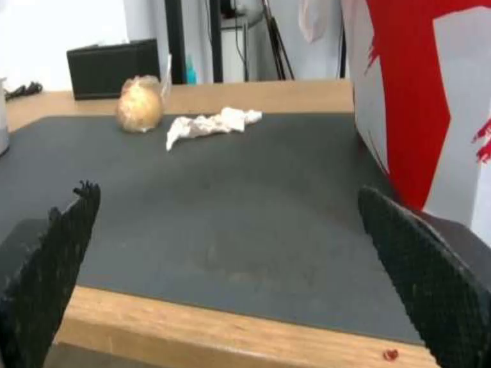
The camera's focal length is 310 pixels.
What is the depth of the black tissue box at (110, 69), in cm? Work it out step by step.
True size ≈ 22.6 cm
Opposite edges: (70, 74), (158, 65)
Size in the image = sqrt((158 - 70)^2 + (74 - 65)^2) = 88 px
Depth = focal length * true size / size in the image = 310 * 22.6 / 88 = 79.6 cm
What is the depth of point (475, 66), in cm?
17.2
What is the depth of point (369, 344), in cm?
19.1
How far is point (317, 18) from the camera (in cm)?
27.1
